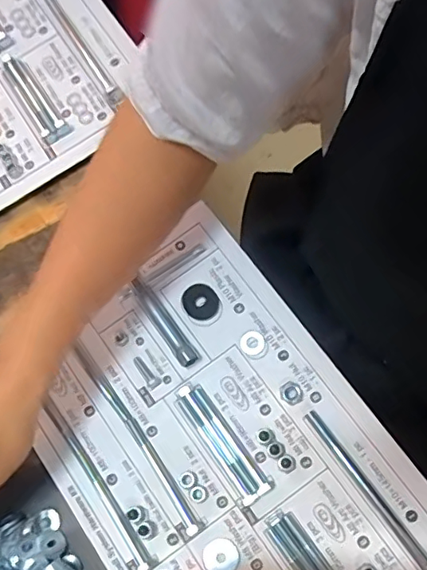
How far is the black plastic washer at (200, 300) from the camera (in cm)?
46.6
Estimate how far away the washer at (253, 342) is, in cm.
45.4
